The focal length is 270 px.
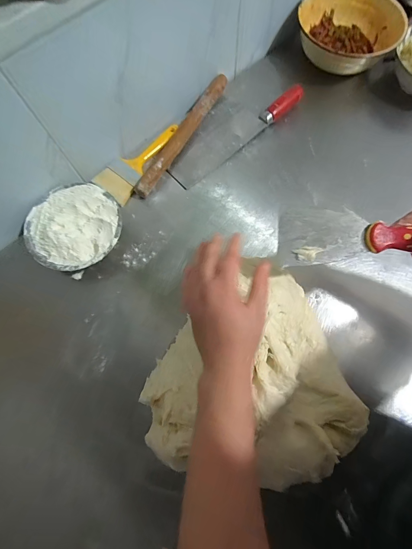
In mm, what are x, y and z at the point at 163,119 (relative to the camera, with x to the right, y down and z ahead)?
(-85, -309, 544)

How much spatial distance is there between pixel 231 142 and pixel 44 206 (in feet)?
1.156

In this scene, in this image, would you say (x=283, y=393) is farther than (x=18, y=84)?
No

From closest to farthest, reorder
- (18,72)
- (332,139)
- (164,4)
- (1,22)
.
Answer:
1. (1,22)
2. (18,72)
3. (164,4)
4. (332,139)

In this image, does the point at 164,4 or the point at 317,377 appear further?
the point at 164,4

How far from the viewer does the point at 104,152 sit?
50.1 cm

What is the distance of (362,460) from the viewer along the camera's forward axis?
1.263 feet

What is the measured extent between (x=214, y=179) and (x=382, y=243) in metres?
0.315

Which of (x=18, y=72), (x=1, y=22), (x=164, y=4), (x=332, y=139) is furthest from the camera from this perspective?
(x=332, y=139)

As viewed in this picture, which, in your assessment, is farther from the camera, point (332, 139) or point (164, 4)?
point (332, 139)

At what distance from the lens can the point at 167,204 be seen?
1.617 ft

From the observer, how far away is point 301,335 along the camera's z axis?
375 millimetres

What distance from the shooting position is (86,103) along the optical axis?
0.421 m

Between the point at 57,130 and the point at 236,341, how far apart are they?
1.324 feet

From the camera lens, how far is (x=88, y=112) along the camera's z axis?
434 mm

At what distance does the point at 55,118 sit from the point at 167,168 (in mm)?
188

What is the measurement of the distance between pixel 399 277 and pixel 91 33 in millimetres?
602

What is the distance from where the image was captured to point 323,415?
1.114 ft

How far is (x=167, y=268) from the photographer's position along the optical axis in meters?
0.460

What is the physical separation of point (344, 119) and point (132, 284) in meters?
0.566

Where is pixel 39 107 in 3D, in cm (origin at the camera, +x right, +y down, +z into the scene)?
(-22.4, -22.4, 37.0)

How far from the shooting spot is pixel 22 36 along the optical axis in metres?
0.303

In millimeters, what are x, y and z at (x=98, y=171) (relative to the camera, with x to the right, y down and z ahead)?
(-200, -193, 511)
